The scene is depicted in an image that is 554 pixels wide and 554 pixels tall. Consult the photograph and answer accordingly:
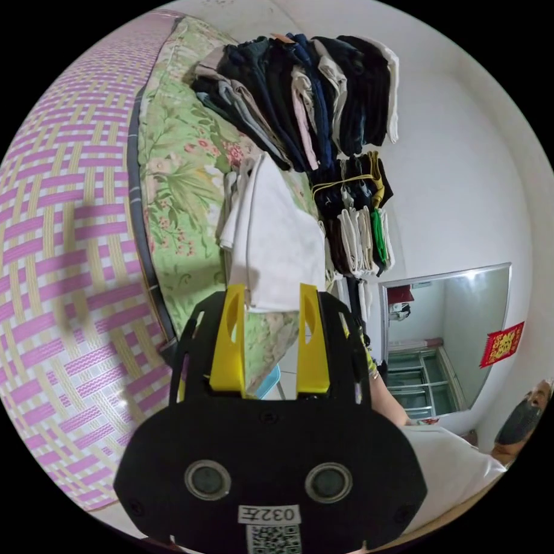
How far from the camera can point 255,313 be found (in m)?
0.26

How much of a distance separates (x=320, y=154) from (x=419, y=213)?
4.174 feet

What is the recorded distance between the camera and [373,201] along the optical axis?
2.171ft

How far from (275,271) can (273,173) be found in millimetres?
185

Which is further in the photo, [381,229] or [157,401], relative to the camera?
[381,229]

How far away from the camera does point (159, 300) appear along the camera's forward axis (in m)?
0.18

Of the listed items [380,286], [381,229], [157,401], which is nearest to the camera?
[157,401]

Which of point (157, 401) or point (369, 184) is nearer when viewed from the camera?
point (157, 401)

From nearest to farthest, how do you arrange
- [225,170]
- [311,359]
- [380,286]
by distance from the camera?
[311,359], [225,170], [380,286]

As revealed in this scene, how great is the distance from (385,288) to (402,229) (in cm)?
57.3

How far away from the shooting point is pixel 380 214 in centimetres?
59.1

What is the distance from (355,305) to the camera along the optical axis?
1.28 metres

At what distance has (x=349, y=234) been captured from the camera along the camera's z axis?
640 mm

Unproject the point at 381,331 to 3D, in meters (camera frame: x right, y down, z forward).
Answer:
(1.081, 0.552, 1.492)

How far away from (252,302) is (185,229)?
0.418 ft

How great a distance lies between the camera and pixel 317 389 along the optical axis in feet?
0.19

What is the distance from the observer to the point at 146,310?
0.17 meters

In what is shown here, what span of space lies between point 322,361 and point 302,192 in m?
0.67

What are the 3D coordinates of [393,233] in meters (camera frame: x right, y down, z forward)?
(1.053, -0.405, 1.305)

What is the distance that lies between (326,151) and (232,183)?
380mm

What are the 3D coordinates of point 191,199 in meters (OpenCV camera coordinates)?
(-0.117, -0.107, 0.203)

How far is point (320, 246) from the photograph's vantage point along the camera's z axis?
460 millimetres
